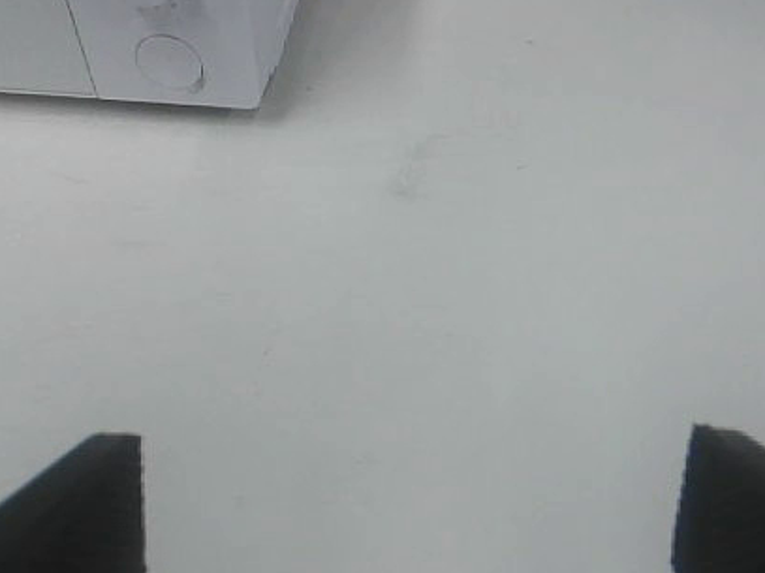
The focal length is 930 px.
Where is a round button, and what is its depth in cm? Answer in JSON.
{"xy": [168, 61], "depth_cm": 50.5}
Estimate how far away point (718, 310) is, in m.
0.451
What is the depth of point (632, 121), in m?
0.547
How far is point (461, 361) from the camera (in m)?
0.430
